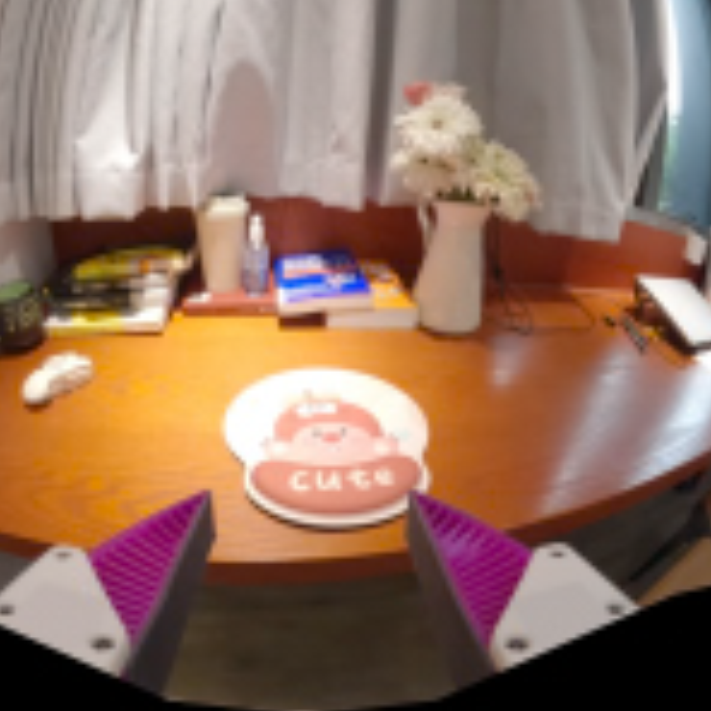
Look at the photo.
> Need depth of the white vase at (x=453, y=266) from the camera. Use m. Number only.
0.639
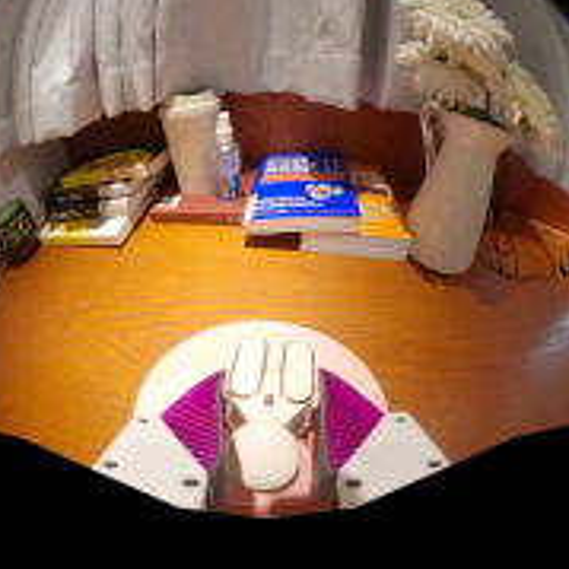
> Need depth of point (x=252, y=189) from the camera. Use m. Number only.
0.387
